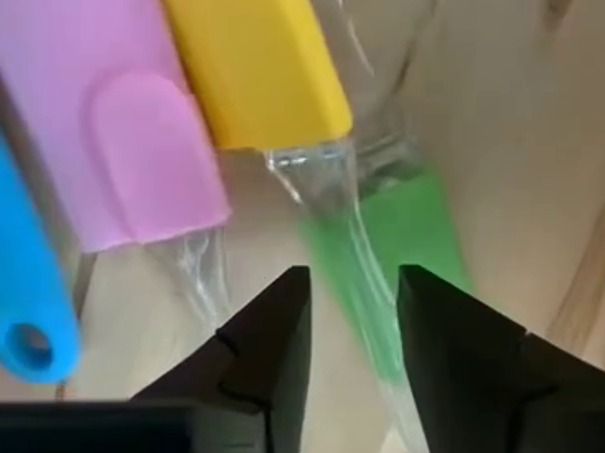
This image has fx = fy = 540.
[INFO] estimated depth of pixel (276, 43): 90 mm
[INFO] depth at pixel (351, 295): 128 mm
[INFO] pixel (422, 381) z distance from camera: 89 mm
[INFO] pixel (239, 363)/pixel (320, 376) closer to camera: Pixel (239, 363)
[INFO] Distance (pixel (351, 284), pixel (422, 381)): 40 mm
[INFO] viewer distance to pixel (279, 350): 71 mm
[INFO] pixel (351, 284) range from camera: 126 mm
